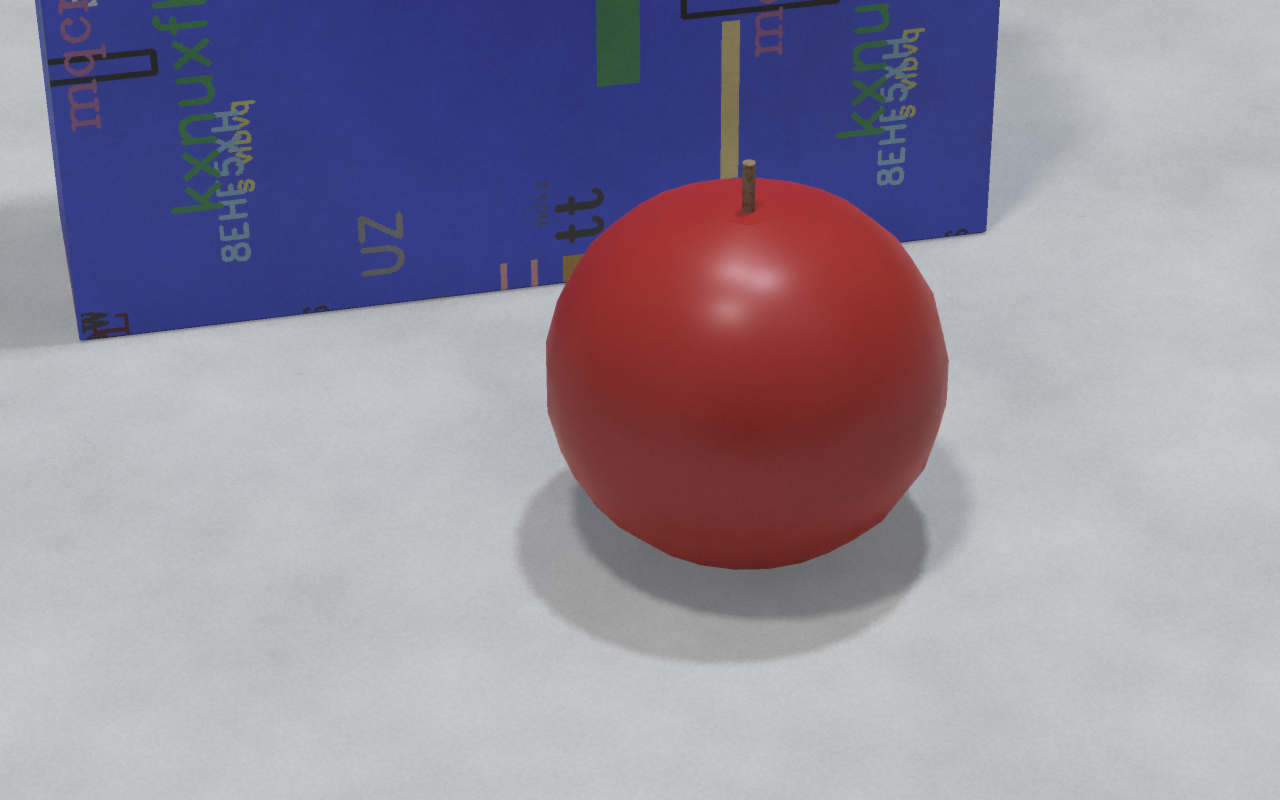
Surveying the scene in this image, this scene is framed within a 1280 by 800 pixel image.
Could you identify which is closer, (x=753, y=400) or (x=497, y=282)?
(x=753, y=400)

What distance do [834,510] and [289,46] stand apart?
6.49 inches

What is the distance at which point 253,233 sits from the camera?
2.331 feet

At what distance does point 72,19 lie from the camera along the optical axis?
67.4 cm

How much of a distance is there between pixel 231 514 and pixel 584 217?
11.6 cm

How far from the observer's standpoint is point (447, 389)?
699mm

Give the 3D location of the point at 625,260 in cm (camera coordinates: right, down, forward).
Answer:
(-0.3, -2.6, 61.4)

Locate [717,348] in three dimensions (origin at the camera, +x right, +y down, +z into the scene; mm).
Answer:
(14, -9, 598)

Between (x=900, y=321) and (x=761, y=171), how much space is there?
0.127 metres

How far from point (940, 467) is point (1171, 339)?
2.90 inches

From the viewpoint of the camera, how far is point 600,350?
60.9 cm

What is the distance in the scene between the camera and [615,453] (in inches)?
24.05

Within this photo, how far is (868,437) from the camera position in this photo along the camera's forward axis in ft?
1.988

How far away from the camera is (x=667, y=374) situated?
601 millimetres

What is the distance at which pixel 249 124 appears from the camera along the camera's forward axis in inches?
27.41

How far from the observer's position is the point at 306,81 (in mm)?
694

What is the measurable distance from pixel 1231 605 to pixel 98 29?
0.259 metres

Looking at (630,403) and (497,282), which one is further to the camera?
(497,282)

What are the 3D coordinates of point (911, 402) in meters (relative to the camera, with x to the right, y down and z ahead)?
(0.051, 0.000, 0.612)

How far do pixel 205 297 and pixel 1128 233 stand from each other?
8.33 inches
